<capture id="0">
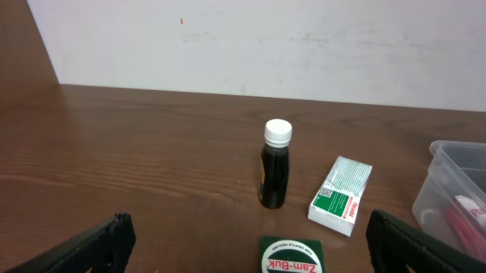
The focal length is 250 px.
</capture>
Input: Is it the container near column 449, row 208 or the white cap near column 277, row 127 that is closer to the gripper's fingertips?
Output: The white cap
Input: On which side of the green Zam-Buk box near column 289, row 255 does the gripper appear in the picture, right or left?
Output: Left
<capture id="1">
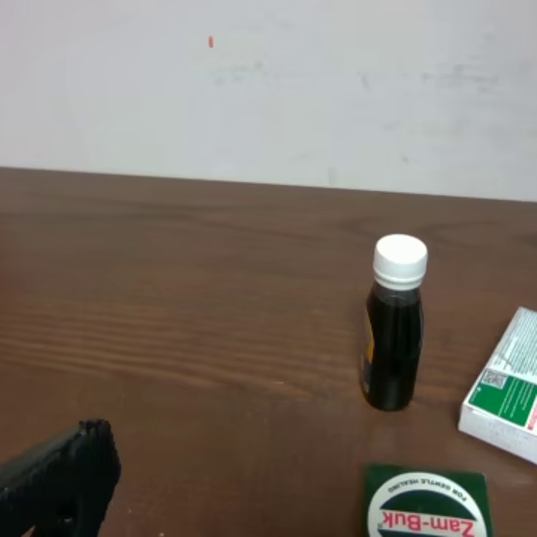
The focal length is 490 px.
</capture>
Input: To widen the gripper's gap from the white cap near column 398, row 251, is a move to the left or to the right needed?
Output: Left
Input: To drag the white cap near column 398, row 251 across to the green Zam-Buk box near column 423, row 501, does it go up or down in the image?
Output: Down
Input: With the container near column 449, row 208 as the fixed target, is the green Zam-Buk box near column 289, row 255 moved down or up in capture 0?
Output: Up
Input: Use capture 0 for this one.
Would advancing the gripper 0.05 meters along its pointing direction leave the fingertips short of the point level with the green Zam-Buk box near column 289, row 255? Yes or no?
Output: Yes
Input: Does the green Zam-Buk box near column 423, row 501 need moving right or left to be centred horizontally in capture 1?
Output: Left
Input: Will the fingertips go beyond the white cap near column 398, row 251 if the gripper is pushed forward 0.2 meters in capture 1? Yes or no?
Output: Yes
